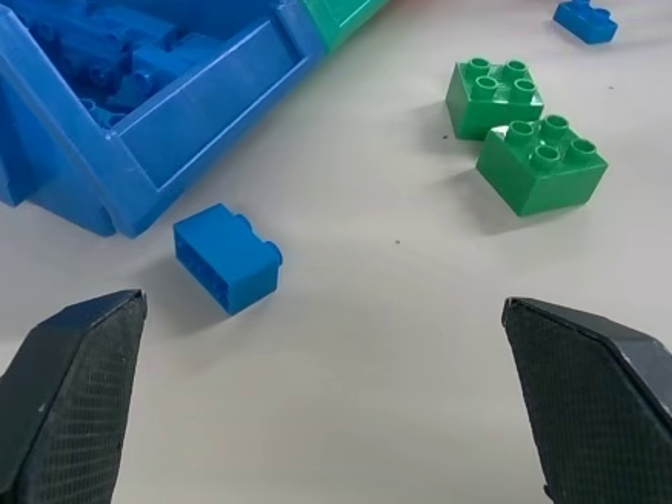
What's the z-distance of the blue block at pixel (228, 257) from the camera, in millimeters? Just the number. 184
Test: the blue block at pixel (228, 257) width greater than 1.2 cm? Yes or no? yes
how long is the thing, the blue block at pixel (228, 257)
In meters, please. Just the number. 0.036
